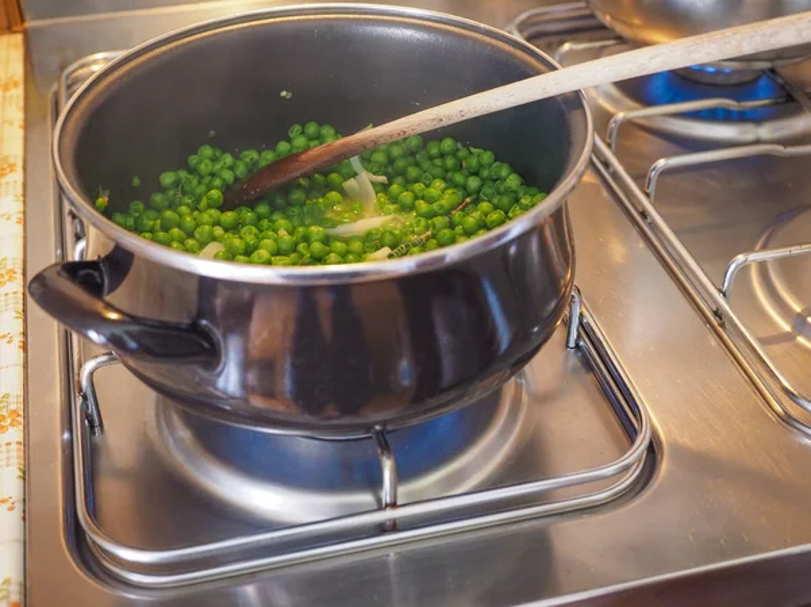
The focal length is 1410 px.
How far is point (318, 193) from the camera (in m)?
0.642
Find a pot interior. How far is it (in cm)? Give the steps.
Pixel: (318, 84)
Endpoints: (70, 108), (577, 96)
Size in the image = √((577 - 70)² + (108 - 96)²) = 507 px
Physical size ≈ 22.7 cm
Distance from the camera = focal length × physical size / size in the image = 1410 × 22.7 / 507 = 63.1 cm
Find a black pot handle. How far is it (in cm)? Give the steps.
Pixel: (112, 323)
Endpoints: (31, 279), (212, 362)
Size in the image = √((212 - 31)² + (362 - 279)²) = 199 px
Physical size ≈ 6.8 cm
Distance from the camera = focal length × physical size / size in the image = 1410 × 6.8 / 199 = 48.2 cm
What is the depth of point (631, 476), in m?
0.542
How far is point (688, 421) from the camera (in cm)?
56.6
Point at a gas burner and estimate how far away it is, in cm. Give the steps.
Pixel: (339, 461)
Endpoints: (169, 467), (518, 448)
Size in the image = √((518 - 169)² + (467 - 448)²) = 350 px
Physical size ≈ 13.8 cm
Distance from the camera = focal length × physical size / size in the image = 1410 × 13.8 / 350 = 55.6 cm
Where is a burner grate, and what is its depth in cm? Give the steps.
Pixel: (389, 508)
Endpoints: (85, 537), (649, 444)
Size in the image = √((649 - 85)² + (537 - 444)²) = 572 px
Physical size ≈ 21.3 cm
Distance from the camera = focal length × physical size / size in the image = 1410 × 21.3 / 572 = 52.5 cm
